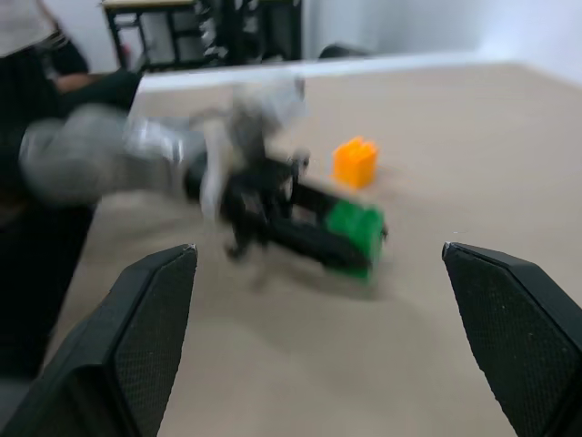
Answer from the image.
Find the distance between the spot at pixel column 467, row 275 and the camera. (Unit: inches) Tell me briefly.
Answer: It's roughly 3.5 in from the lens.
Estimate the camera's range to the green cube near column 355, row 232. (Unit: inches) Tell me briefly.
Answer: Around 9.9 in.
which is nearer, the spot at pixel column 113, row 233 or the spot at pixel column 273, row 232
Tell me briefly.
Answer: Looks like the spot at pixel column 273, row 232.
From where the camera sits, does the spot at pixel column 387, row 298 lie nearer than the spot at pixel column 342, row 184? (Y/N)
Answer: Y
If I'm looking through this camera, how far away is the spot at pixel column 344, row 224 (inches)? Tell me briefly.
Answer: The camera is 10.1 in from the spot at pixel column 344, row 224.
